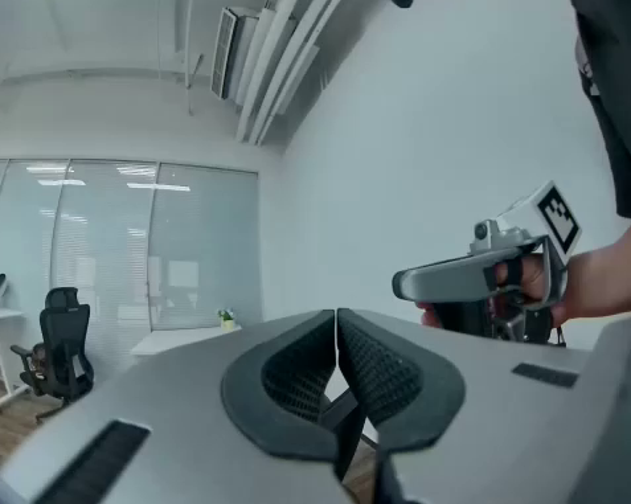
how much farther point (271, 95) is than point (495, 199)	36.5 in
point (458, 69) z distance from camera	16.6 in
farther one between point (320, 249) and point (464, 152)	point (320, 249)
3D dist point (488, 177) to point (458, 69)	17.4 in
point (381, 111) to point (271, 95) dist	42.5 in
